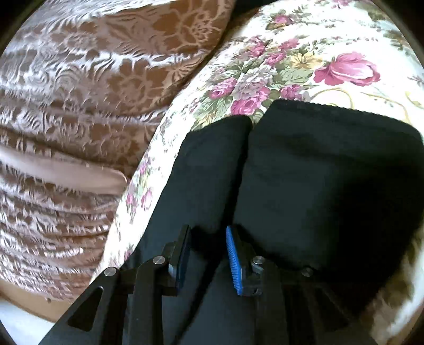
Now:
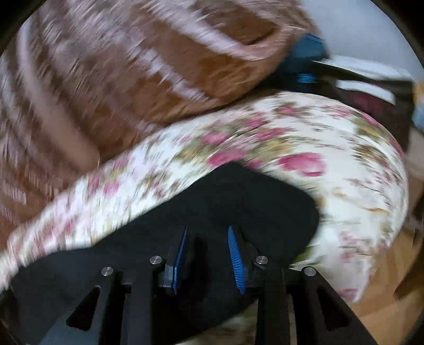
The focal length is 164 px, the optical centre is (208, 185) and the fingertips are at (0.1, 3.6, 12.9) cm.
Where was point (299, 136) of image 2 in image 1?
[316, 40]
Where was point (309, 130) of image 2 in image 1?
[322, 29]
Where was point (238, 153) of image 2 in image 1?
[261, 88]
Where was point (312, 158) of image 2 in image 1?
[351, 59]
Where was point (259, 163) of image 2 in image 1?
[295, 88]
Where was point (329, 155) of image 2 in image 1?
[367, 51]
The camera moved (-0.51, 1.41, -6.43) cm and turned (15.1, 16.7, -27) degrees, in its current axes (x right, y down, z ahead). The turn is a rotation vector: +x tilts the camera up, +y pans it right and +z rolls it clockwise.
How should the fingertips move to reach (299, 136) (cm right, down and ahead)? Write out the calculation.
Same point in image 1: (316, 40)
Lens distortion: too large to triangulate
Depth ~ 25.3 cm
Right of the camera ~ 16.4 cm
Down from the camera ~ -8.8 cm
Offset = (right, down, depth) - fingertips = (16.4, -8.8, 25.3) - (0.1, 3.6, 12.9) = (16.3, -12.4, 12.4) cm
Is that point where the fingertips would close? no
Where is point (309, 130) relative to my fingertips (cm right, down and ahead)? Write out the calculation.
Same point in image 1: (322, 29)
Lens distortion: too large to triangulate
Depth ~ 25.6 cm
Right of the camera ~ 19.3 cm
Down from the camera ~ -10.5 cm
Offset = (right, down, depth) - fingertips = (19.3, -10.5, 25.6) - (0.1, 3.6, 12.9) = (19.2, -14.1, 12.7) cm
Is that point where the fingertips would close? no
